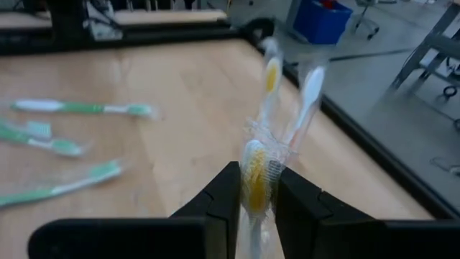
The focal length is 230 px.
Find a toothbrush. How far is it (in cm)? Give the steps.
Pixel: (47, 105)
Opposite edges: (11, 104), (151, 109)
Size in the image = sqrt((151 - 11)**2 + (109 - 104)**2) = 140 px
Actual size ~ 18.4 cm
Depth = focal length * actual size / size in the image = 230 * 18.4 / 140 = 30.2 cm
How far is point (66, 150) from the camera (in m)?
0.272
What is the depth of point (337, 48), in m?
2.749
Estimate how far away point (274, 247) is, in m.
0.235
